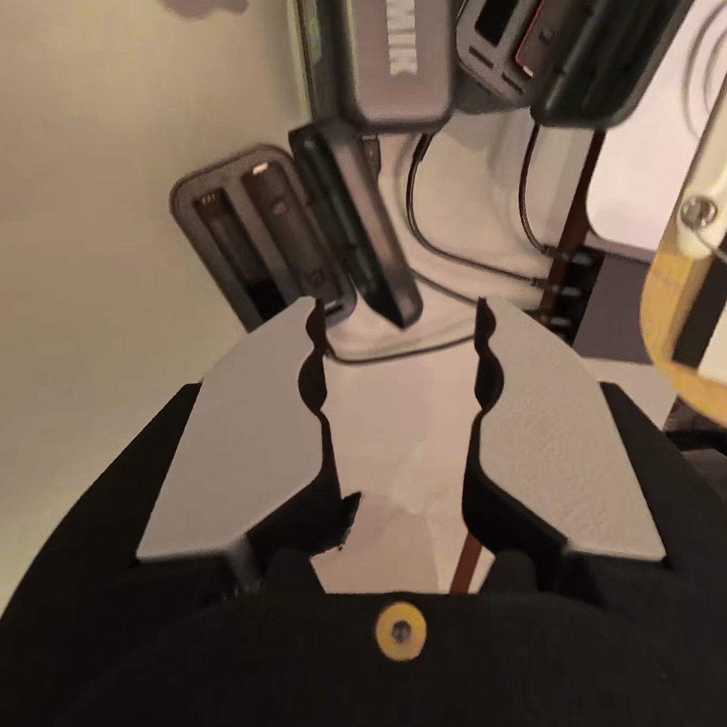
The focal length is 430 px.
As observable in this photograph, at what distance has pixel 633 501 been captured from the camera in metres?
0.07

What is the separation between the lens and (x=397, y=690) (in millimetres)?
48

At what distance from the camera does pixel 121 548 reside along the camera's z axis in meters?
0.07

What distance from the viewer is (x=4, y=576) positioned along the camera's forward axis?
10.07 inches

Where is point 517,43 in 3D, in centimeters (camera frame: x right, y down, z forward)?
(6.4, -13.0, 15.6)

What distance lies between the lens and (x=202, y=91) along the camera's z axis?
0.18 meters

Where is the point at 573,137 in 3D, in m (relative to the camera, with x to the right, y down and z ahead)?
(0.126, -0.134, 0.230)

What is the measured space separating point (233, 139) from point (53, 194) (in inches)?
2.99

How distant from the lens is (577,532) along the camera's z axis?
6.3 cm

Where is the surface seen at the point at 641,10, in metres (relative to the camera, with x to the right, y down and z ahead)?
(0.109, -0.138, 0.145)

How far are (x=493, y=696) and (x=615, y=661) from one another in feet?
0.05

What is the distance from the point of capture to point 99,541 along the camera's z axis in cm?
6.9

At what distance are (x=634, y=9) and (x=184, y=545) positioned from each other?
22.8 centimetres

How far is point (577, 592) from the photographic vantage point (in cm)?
6.2

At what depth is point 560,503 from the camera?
0.220ft
